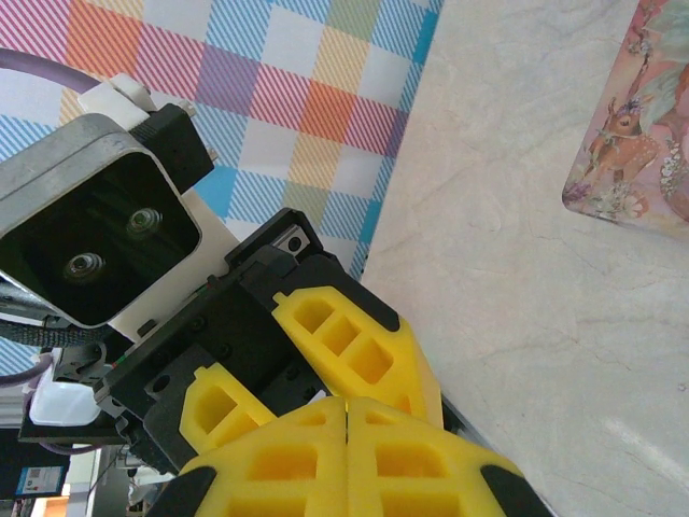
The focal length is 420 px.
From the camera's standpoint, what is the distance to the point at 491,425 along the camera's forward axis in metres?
0.467

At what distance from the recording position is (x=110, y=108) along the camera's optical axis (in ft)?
0.400

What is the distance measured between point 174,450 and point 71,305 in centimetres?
4.6

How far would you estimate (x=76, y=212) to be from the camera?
0.309 feet

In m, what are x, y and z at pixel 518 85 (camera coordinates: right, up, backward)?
(0.214, 0.209, -0.503)

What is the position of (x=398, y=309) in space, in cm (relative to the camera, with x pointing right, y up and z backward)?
(9.3, -7.8, -66.3)

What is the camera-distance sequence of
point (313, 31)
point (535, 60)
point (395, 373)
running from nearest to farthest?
point (395, 373)
point (535, 60)
point (313, 31)

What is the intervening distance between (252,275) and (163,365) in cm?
4.0

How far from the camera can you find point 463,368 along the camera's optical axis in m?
0.520

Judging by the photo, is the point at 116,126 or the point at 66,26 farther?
the point at 66,26

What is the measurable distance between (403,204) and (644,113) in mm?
426

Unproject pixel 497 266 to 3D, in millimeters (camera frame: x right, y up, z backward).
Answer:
(185, -8, -492)

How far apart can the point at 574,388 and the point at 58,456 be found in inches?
36.30

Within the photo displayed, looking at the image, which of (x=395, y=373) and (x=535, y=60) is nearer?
(x=395, y=373)

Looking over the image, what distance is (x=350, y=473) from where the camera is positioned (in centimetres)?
6.2

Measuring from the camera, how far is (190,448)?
111 millimetres

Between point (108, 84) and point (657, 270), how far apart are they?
396 mm

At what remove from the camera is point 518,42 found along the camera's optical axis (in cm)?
51.3

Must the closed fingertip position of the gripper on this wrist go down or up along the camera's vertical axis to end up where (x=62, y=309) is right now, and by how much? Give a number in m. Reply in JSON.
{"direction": "up", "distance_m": 0.023}

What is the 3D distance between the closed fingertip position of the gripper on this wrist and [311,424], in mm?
16

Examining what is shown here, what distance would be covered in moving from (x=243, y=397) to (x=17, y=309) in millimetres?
140

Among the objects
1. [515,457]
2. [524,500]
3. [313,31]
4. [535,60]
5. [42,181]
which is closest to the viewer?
[524,500]

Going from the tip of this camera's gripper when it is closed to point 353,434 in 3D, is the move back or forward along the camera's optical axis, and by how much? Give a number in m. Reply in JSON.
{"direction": "back", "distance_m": 0.020}

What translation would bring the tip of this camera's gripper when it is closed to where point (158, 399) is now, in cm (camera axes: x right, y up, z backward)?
(-5.6, -0.7, -3.4)

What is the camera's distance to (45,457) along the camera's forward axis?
0.811 m

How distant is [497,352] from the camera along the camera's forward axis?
18.68 inches

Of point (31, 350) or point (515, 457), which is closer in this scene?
point (515, 457)
